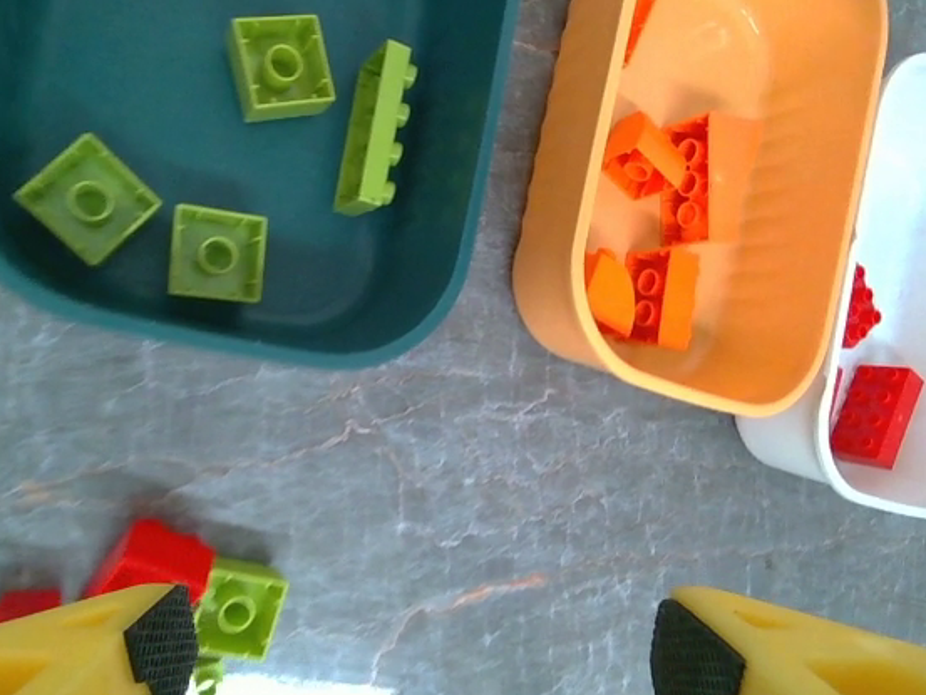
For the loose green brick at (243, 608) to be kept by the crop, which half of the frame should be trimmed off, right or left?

right

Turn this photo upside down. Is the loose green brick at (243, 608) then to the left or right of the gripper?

right

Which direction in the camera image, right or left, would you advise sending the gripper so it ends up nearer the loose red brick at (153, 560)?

left

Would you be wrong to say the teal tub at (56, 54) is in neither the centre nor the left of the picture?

yes

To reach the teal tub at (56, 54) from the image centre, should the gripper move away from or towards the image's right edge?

away from

